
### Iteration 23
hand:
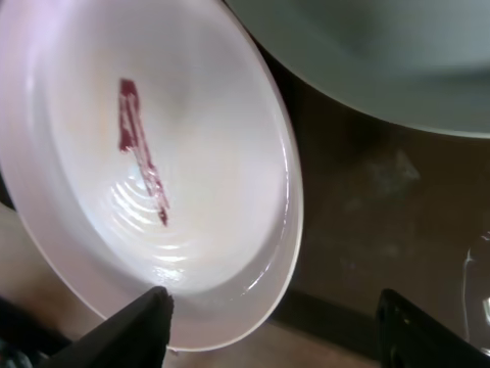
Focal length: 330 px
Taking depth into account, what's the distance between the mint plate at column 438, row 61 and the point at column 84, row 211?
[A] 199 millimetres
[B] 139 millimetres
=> A
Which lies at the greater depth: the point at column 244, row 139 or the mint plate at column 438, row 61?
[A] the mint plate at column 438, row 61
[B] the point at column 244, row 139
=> B
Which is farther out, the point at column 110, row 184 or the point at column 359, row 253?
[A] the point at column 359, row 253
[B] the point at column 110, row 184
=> B
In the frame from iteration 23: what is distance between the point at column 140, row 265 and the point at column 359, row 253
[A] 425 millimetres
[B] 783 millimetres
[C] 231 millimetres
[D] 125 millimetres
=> D

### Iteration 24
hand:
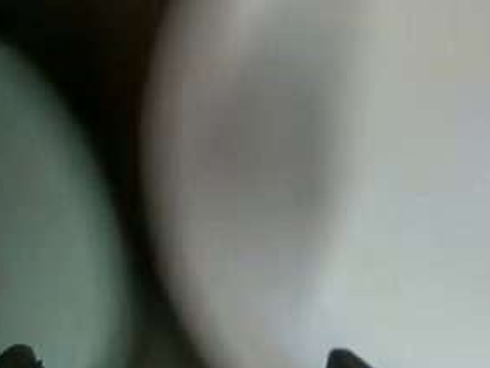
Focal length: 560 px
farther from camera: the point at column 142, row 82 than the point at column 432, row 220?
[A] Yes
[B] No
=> A

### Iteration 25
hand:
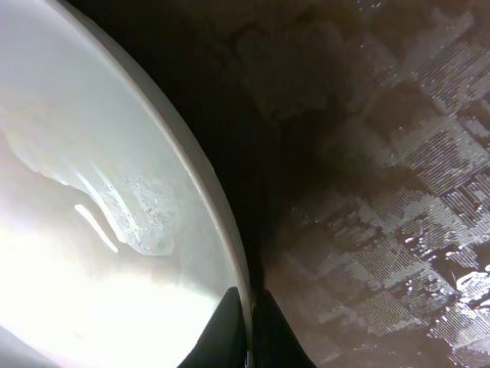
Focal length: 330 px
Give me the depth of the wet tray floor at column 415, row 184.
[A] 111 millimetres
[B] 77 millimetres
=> B
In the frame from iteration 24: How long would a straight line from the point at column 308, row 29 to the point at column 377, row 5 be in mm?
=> 20 millimetres
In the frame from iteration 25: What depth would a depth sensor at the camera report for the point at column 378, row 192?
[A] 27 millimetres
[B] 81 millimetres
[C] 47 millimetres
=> B
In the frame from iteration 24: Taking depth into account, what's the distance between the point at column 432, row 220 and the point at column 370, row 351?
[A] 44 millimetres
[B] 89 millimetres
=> A
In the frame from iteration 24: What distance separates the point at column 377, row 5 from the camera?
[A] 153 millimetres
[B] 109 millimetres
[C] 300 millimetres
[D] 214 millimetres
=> A
